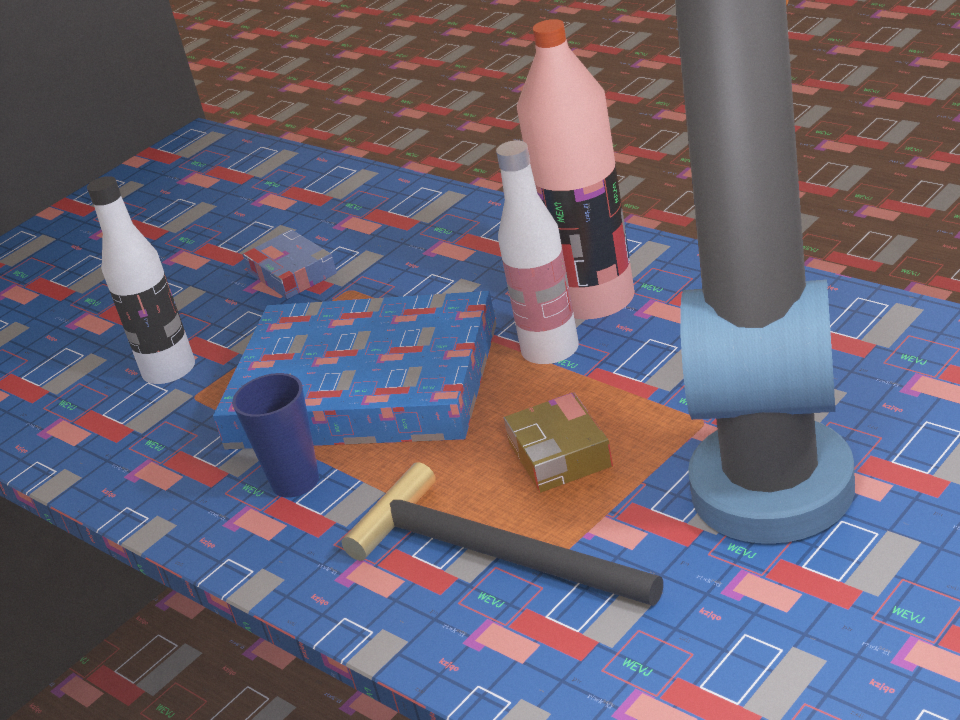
Query: Which is farther from the spot the photo was taken from, the cup at <279, 431> or the box at <289, 263>?
Result: the box
Query: Camera distance of the hammer at <490, 541>?
Result: 4.3 ft
Query: Quick one: depth of point <184, 529>?
Result: 4.7 ft
Query: Which of these is closer to the viewer: the bottle at <533, 263> or point <27, 219>?
Result: the bottle at <533, 263>
Query: Pick the farther one: point <139, 317> or point <746, 439>.
Result: point <139, 317>
Query: Give me the depth of point <564, 578>.
Result: 4.2 ft
Query: Point <683, 412> or point <919, 678>: which one is nearer the camera?
Result: point <919, 678>
Query: Based on this photo, what's the distance between the bottle at <533, 263> and the box at <289, 263>?
Result: 1.3 ft
